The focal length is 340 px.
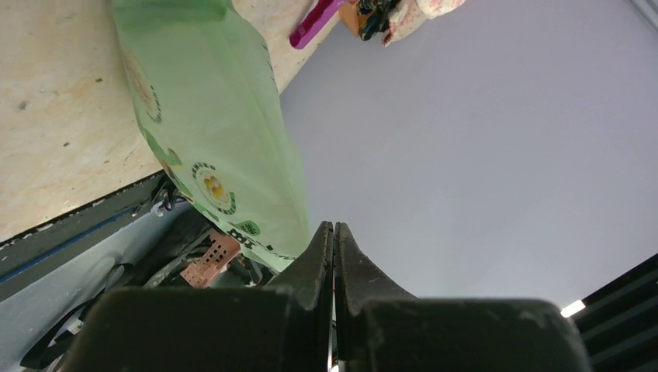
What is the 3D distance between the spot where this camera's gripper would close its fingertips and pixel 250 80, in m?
0.089

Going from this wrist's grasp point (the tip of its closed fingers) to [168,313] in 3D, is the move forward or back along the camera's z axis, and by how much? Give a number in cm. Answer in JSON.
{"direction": "back", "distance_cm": 11.7}

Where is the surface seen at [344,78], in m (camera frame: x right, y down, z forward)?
(0.026, -0.262, 0.817)

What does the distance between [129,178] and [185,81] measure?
0.998 ft

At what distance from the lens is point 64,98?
8.91 inches

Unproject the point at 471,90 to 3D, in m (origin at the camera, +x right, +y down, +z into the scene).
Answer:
(0.316, -0.222, 0.771)

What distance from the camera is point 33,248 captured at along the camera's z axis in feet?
1.131

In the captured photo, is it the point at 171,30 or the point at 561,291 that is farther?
the point at 561,291

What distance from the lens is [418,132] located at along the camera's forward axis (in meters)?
0.824

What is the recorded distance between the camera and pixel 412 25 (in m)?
0.721

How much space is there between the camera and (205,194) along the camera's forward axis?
0.747ft

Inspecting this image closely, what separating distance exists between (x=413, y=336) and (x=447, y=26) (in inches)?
32.84

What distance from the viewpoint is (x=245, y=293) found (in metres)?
0.033

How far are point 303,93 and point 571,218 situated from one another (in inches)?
28.76

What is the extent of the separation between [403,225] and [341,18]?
20.97 inches

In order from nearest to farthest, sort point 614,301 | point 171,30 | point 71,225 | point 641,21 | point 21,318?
1. point 171,30
2. point 71,225
3. point 21,318
4. point 641,21
5. point 614,301

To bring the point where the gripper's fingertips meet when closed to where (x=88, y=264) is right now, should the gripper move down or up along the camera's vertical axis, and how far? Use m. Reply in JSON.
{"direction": "down", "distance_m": 0.104}

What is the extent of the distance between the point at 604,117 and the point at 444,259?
0.495m

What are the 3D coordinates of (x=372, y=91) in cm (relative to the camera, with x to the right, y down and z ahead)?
(9.1, -22.9, 81.5)

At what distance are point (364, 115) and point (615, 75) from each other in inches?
21.37

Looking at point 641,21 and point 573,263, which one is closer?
point 641,21

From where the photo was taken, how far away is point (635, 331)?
175.4 centimetres

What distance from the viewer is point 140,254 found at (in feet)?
2.497

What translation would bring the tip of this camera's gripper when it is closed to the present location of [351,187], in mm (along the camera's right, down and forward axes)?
(47, -14, 755)

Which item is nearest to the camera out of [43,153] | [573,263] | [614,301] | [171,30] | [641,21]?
[171,30]

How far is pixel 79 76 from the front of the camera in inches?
8.76
